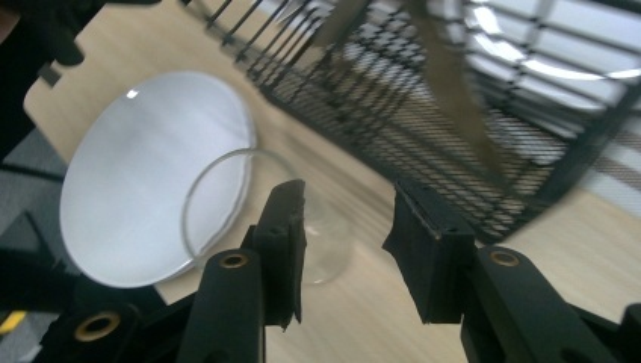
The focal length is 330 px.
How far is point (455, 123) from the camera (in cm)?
16.5
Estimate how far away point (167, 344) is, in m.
0.061
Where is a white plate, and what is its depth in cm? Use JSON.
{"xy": [177, 123], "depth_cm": 31.7}
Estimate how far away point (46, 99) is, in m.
0.414
